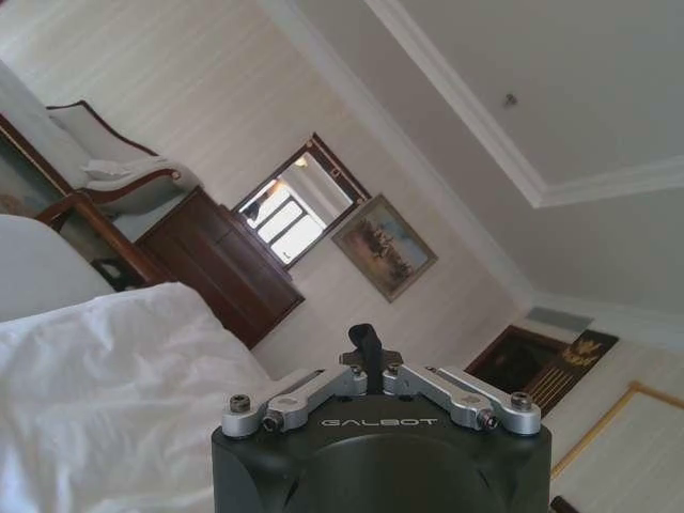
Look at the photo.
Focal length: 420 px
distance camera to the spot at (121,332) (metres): 0.89
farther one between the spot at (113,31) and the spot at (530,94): spot at (113,31)
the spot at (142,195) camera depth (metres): 2.92
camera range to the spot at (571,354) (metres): 3.04
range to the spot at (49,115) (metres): 3.20
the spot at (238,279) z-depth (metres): 3.17
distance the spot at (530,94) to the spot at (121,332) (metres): 2.39
